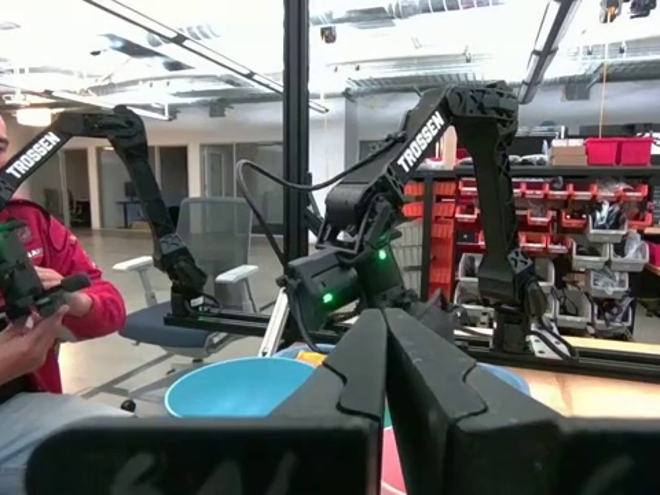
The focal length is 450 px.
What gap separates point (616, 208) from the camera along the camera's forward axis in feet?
6.355

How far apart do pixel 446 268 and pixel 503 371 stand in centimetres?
196.2

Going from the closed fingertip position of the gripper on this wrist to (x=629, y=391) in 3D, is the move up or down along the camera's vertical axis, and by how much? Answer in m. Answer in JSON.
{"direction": "down", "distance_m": 0.175}

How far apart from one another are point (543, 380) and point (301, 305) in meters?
0.392

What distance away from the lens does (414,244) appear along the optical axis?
9.069 feet

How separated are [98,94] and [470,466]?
5674 mm

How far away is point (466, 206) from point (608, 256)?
72.7cm

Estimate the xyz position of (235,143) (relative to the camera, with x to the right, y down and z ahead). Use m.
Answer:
(-1.014, -1.120, 4.804)

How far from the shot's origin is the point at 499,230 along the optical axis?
2.057ft

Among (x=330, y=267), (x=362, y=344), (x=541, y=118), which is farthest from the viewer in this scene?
(x=541, y=118)

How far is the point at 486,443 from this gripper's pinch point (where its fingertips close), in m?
0.060

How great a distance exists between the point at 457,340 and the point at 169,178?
187.32 inches

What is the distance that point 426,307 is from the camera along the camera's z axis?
1.667ft

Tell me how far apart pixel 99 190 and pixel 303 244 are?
14.577 feet

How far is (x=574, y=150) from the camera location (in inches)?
79.31

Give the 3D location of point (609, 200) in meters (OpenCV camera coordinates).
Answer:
(1.250, -0.212, 1.946)

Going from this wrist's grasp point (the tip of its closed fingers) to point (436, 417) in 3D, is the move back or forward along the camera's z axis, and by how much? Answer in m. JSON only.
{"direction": "back", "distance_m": 0.045}

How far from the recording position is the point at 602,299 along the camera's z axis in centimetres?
202.2

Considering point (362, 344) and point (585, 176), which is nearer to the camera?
point (362, 344)

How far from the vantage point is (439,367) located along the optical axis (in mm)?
72

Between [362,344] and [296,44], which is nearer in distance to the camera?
[362,344]

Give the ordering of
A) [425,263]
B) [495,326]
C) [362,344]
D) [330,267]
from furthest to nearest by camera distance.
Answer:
[425,263] → [495,326] → [330,267] → [362,344]

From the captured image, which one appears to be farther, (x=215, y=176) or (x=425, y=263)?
(x=215, y=176)

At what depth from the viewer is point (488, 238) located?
25.46 inches

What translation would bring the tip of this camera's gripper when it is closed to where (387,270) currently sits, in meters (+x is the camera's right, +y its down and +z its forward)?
(0.051, 0.006, 0.383)

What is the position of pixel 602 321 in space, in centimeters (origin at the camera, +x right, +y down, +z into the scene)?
(125.9, 33.9, 200.5)

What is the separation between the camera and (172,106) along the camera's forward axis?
16.055ft
